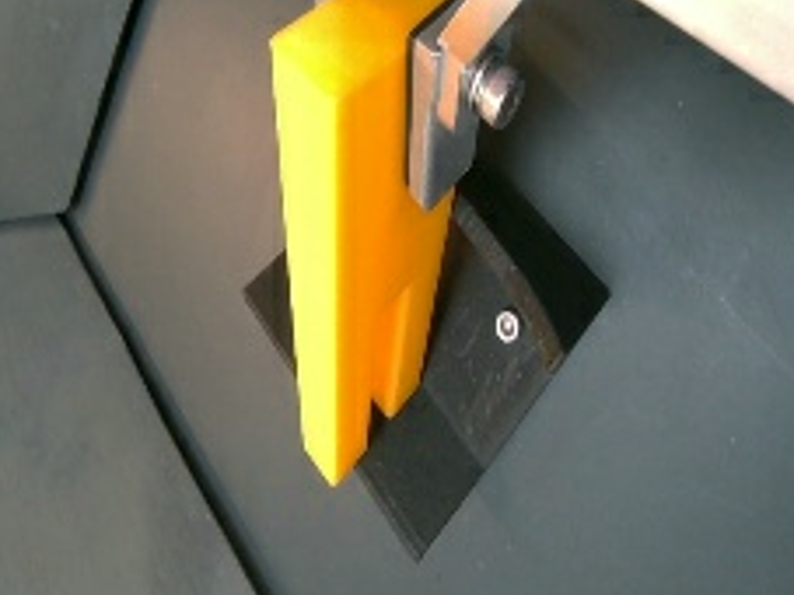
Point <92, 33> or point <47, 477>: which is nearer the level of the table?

point <92, 33>

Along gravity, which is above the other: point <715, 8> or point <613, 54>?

point <715, 8>

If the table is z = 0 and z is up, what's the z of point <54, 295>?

approx. 2.2 cm

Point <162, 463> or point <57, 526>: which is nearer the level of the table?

point <162, 463>

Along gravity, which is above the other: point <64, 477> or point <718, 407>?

point <64, 477>

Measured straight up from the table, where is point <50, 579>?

approx. 6.9 cm

